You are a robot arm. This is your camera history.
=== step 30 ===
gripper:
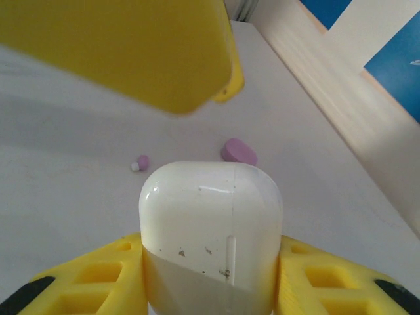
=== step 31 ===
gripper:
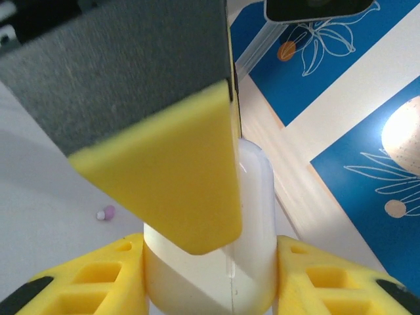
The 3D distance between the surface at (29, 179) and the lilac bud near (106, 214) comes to 11cm.
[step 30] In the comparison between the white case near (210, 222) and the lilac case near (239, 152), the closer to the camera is the white case.
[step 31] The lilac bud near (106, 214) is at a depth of 36cm.
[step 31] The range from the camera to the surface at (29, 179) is 34cm.
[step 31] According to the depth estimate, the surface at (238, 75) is 87cm from the camera.
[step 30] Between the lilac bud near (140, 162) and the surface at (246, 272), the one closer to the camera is the surface at (246, 272).
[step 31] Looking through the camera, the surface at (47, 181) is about 36cm away.
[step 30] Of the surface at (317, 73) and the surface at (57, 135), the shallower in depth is the surface at (57, 135).
